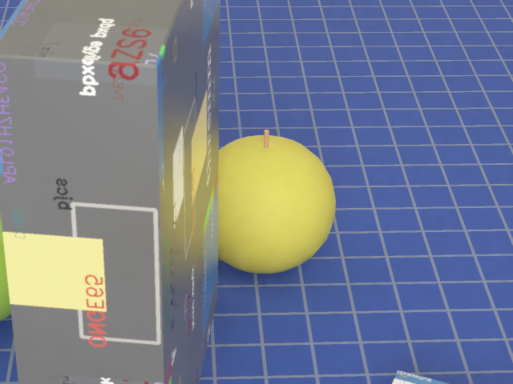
(1) please estimate depth for the spot at (198, 80)
(A) 0.28 metres
(B) 0.51 metres
Solution: B
(2) Which is farther out, the spot at (337, 179) or the spot at (254, 214)?
(A) the spot at (254, 214)
(B) the spot at (337, 179)
Solution: B
(3) Does the spot at (341, 232) lie beyond 1 metre of the camera?
(A) No
(B) Yes
Solution: A
(4) what is distance of the spot at (396, 274) to the camera
(A) 2.67 metres
(B) 1.08 metres
(C) 1.70 metres
(D) 0.69 metres
Solution: D
